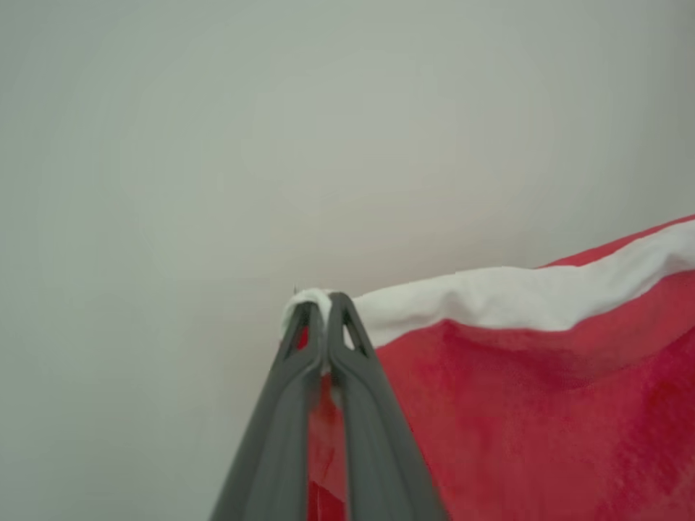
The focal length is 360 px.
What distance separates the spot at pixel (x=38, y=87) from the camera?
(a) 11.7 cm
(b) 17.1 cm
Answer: (b) 17.1 cm
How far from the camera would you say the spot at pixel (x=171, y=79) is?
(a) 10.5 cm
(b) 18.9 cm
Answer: (b) 18.9 cm
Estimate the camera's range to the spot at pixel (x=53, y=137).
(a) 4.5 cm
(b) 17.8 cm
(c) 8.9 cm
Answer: (b) 17.8 cm
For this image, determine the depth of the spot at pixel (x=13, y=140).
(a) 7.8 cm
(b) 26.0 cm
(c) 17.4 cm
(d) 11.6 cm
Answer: (c) 17.4 cm
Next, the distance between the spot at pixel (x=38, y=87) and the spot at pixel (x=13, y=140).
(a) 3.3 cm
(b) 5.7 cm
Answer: (a) 3.3 cm
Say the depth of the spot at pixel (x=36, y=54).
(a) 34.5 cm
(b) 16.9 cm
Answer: (b) 16.9 cm
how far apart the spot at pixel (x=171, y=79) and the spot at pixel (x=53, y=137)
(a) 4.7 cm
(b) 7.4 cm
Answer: (b) 7.4 cm
